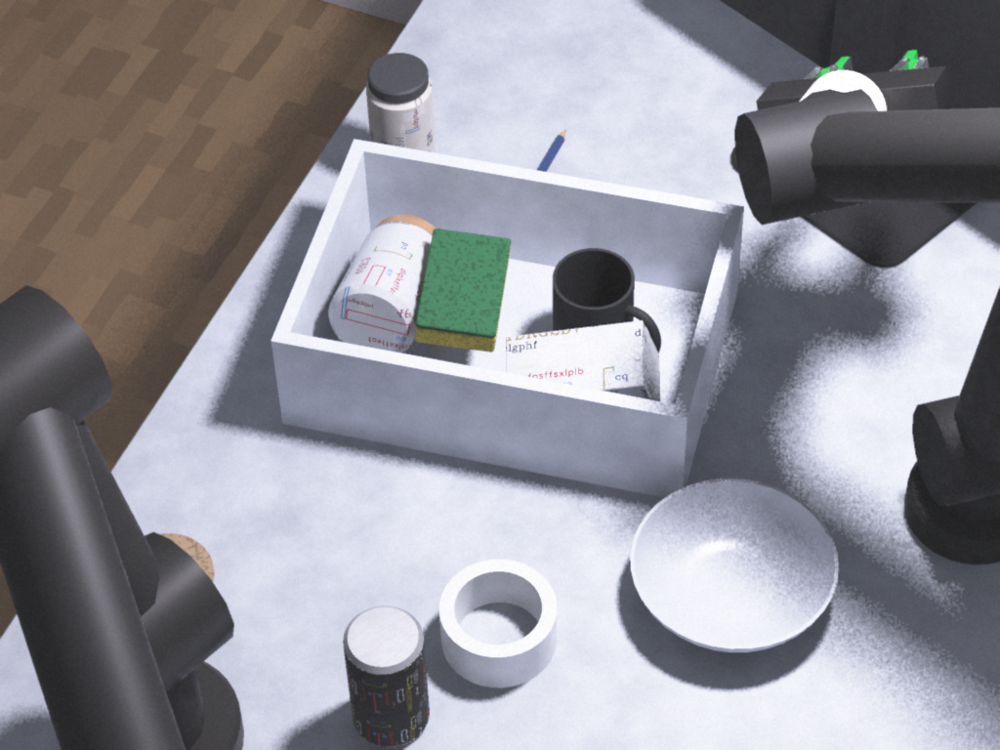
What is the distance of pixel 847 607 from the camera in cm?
221.1

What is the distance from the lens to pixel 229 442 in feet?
7.683

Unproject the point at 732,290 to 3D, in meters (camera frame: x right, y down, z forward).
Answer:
(0.221, -0.080, 2.397)

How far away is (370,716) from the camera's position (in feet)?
6.872

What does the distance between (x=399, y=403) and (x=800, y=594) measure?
398 millimetres

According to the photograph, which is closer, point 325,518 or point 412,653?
point 412,653

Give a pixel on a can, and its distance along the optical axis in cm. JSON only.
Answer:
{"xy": [387, 676], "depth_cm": 204.2}

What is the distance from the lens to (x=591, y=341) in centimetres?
227.7

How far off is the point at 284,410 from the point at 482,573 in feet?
0.911

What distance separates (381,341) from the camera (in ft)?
7.624

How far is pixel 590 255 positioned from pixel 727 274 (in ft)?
0.429

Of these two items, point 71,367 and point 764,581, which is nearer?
point 71,367

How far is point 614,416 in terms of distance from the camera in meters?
2.219

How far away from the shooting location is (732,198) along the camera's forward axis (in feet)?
8.283

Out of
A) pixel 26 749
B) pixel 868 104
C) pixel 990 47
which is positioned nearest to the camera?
pixel 868 104

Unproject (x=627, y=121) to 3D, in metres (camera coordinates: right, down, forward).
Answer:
(0.131, -0.261, 2.597)

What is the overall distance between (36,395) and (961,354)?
95.1 cm

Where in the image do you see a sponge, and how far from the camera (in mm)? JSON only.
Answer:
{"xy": [463, 290], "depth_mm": 2305}

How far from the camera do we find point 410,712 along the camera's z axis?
6.878ft
